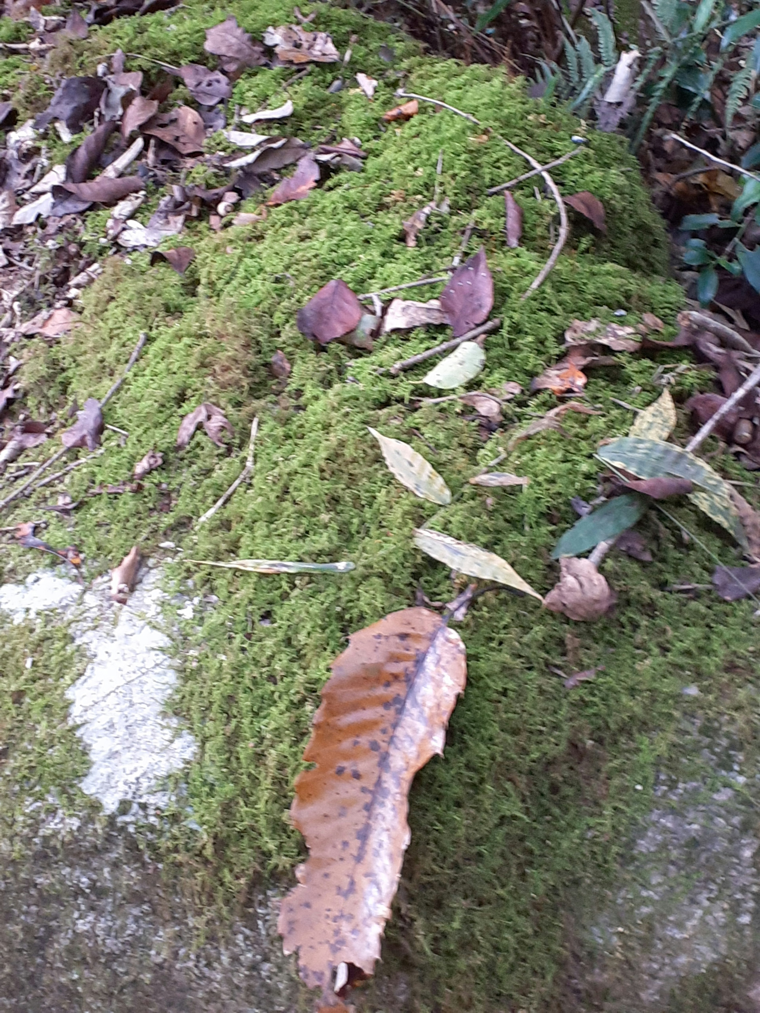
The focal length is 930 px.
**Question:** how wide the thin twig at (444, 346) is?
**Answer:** ~0.4 centimetres

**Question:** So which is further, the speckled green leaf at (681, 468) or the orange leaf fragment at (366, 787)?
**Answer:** the speckled green leaf

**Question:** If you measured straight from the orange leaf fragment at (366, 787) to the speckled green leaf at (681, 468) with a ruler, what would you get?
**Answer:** ~21.0 centimetres

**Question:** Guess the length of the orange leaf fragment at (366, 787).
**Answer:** ~16.1 centimetres

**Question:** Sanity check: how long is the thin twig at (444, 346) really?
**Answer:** ~6.9 centimetres

